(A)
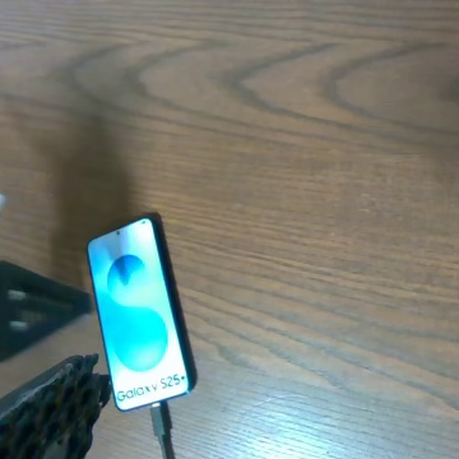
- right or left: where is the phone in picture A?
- left
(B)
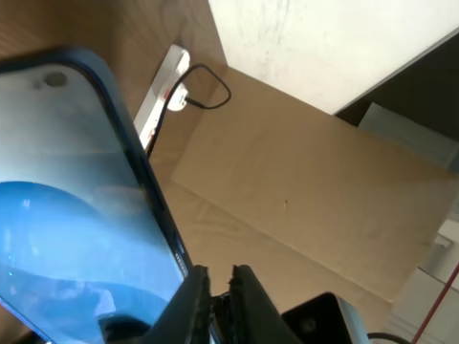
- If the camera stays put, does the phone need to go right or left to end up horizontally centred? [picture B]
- right
